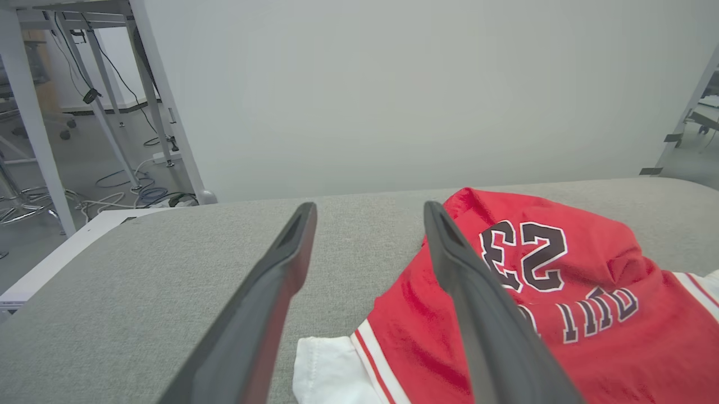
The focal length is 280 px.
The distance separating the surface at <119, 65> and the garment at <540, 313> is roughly 3313 mm.
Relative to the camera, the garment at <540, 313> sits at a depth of 214 mm.
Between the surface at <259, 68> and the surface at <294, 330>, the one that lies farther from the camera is the surface at <259, 68>.
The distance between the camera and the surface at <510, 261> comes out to 282 mm.
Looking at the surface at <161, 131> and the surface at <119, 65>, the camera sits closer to the surface at <161, 131>.
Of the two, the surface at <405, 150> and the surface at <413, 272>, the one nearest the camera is the surface at <413, 272>.
